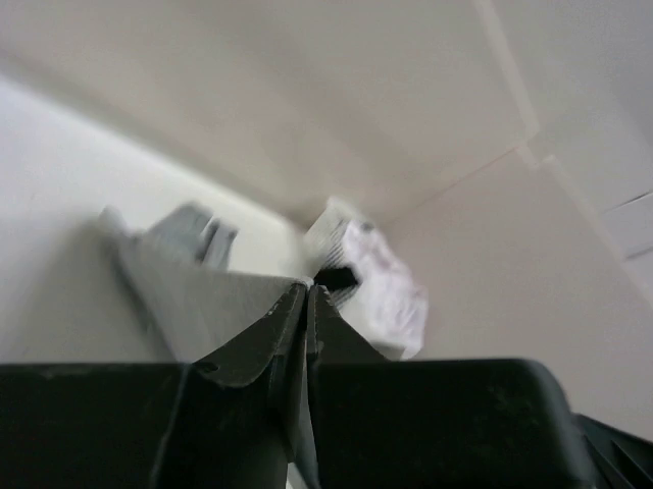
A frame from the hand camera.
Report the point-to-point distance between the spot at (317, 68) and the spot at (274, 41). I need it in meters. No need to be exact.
0.08 m
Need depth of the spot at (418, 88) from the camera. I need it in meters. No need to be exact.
0.71 m
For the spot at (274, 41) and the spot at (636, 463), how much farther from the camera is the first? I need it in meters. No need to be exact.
0.22 m
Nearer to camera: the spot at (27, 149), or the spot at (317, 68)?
The spot at (27, 149)
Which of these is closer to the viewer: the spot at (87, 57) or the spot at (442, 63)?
The spot at (87, 57)
